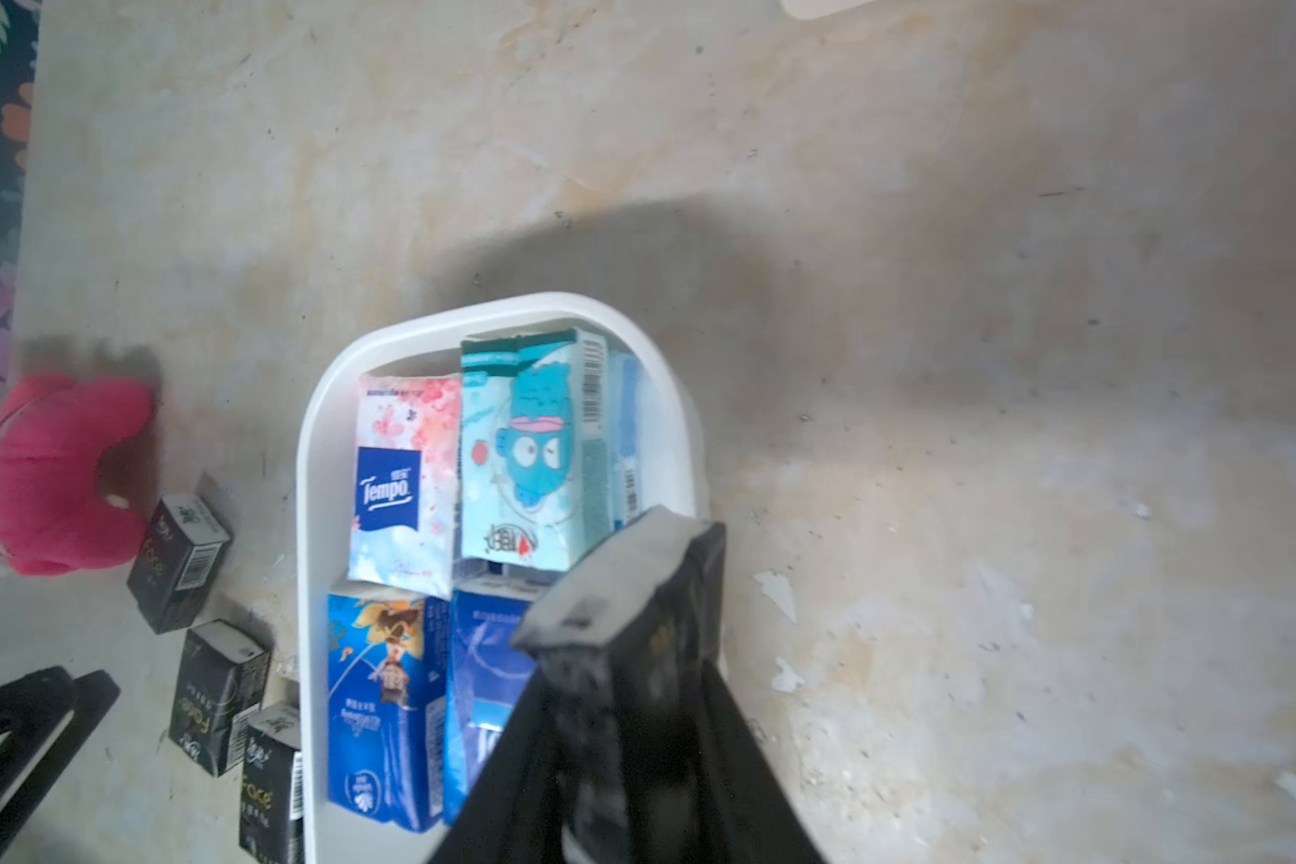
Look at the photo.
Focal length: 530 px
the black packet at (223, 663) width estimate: 4.8 centimeters.
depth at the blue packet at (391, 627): 18.9 centimeters.
